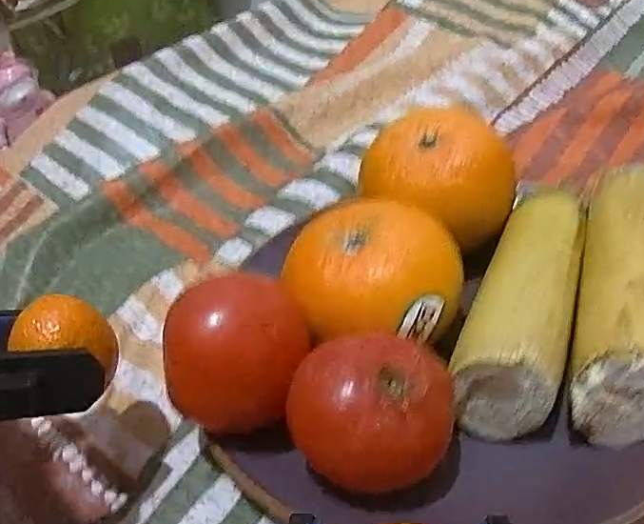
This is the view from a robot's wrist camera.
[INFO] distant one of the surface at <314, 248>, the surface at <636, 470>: the surface at <314, 248>
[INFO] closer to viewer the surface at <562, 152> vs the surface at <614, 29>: the surface at <562, 152>
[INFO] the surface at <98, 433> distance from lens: 21.4 centimetres
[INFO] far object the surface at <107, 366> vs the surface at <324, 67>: the surface at <324, 67>
